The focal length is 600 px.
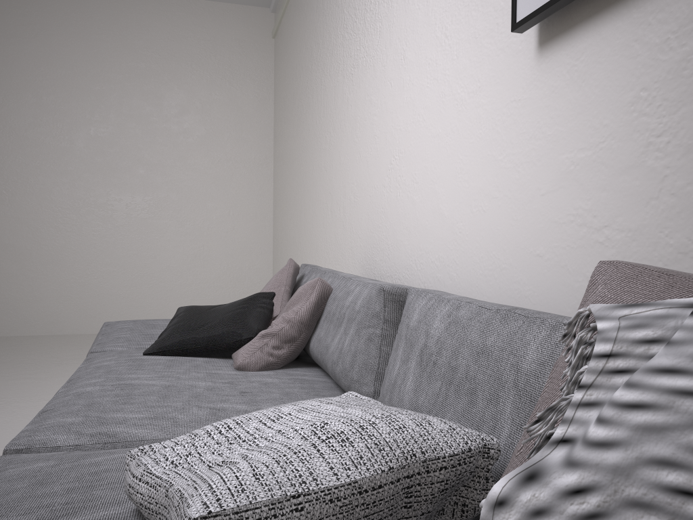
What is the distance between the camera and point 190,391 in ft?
5.31

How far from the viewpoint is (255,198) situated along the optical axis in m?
6.00

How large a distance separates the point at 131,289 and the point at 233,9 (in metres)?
2.89

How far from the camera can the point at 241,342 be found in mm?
2012

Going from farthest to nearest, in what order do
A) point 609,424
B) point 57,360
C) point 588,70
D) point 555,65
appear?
point 57,360, point 555,65, point 588,70, point 609,424

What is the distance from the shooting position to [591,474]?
0.40 metres

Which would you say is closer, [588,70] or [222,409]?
[588,70]

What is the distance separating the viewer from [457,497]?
74 cm

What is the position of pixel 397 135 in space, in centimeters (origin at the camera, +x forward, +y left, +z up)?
(238, -11, 50)

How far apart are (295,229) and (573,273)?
362cm

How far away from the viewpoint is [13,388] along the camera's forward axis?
348 cm

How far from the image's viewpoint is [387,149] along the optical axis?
251 cm

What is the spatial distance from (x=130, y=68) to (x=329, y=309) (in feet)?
15.5

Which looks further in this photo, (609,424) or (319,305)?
(319,305)

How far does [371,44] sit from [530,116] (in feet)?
4.86

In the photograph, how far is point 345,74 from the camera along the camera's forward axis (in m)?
3.20

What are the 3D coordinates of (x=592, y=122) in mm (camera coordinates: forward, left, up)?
(1219, -451, 280)

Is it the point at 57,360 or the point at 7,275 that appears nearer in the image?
the point at 57,360

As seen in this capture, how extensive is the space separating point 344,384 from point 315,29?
3064mm

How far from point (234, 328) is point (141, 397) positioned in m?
0.54

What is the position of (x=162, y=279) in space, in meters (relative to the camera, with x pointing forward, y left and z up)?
(5.78, 2.01, -0.19)

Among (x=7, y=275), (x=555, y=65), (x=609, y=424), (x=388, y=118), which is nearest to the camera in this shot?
(x=609, y=424)

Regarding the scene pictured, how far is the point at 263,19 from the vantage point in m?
5.98
